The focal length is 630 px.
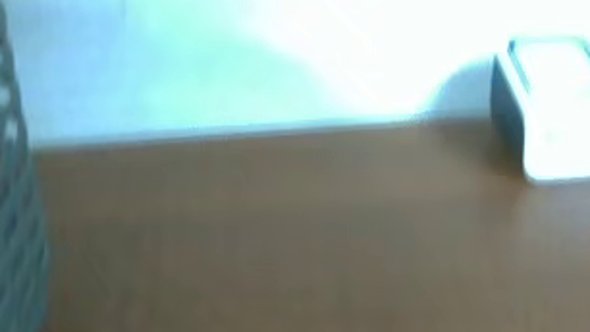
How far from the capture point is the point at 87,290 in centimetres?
44.8

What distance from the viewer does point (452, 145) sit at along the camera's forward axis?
2.007 feet

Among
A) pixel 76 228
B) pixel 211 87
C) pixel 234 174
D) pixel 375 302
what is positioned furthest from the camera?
pixel 211 87

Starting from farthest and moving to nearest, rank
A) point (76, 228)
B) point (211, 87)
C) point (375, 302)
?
point (211, 87) → point (76, 228) → point (375, 302)

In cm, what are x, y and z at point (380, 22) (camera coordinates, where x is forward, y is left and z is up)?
(63.1, -8.3, 13.9)

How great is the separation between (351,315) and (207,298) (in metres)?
0.10

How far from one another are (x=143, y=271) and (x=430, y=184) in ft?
0.84

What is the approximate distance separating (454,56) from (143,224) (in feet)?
1.15

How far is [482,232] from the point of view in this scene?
0.48 metres

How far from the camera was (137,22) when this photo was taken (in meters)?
0.63

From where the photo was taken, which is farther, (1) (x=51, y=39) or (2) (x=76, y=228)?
(1) (x=51, y=39)

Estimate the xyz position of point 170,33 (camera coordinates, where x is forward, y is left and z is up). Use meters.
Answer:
(0.631, 0.125, 0.131)

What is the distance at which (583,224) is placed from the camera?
486 millimetres

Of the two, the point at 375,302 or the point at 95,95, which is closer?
the point at 375,302

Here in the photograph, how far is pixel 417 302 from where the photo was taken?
1.377ft

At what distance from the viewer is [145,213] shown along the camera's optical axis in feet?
1.76

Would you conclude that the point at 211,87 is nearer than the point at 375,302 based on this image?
No

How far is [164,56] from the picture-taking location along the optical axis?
0.64m

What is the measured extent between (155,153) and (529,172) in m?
0.35

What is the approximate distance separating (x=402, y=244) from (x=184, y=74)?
0.30 metres

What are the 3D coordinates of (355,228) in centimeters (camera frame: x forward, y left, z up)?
(49.9, -4.8, -5.0)

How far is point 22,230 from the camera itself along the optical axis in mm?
372

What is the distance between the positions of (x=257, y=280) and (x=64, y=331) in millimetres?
138
